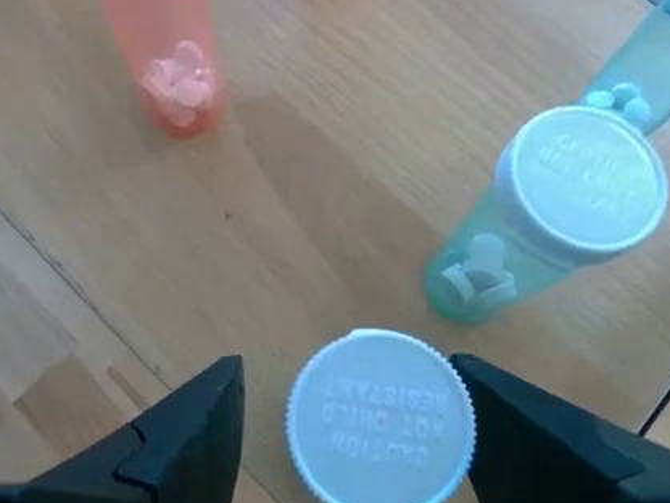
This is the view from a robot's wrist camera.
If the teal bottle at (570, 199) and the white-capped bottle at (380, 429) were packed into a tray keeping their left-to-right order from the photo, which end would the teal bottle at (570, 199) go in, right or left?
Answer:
right
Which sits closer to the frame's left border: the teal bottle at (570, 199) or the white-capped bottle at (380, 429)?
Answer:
the white-capped bottle
